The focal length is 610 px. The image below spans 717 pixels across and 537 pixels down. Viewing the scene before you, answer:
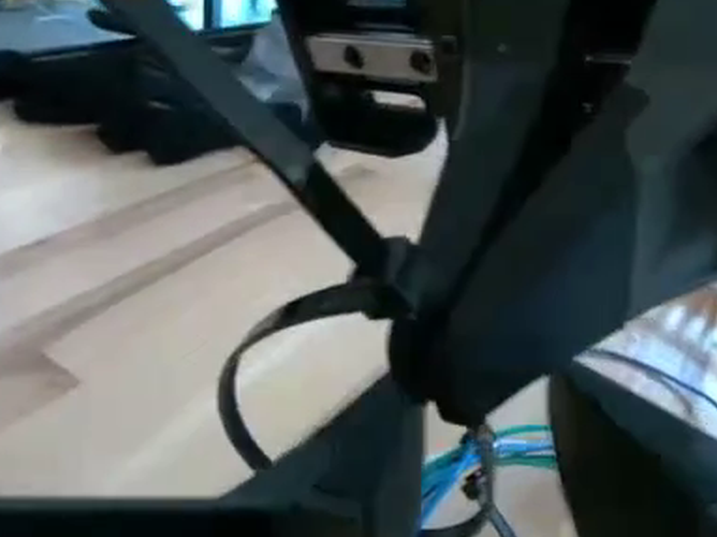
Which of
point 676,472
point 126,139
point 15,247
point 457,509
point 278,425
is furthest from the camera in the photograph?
point 126,139

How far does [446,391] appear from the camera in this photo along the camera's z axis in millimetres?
83

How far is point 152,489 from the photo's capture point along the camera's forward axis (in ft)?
0.682

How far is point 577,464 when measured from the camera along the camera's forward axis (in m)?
0.077

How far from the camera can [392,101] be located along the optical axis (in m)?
0.169

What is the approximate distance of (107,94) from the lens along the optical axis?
391mm

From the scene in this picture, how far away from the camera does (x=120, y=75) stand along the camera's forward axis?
0.398 meters

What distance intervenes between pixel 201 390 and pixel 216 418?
16mm

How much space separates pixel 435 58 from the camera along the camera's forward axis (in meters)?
0.140

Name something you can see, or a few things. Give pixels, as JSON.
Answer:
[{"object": "cables", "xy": [519, 448]}, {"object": "thin black plastic zip tie", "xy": [313, 302]}]

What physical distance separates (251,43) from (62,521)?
524mm

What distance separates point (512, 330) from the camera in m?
0.083

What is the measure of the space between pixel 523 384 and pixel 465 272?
0.064ft

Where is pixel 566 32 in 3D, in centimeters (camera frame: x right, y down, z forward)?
(3.7, -4.2, 10.5)

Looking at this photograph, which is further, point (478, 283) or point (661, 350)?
point (661, 350)

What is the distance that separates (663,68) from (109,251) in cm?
27.6

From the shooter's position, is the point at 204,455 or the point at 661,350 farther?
the point at 661,350

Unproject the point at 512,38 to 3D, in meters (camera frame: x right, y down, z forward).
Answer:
(0.028, -0.041, 0.107)
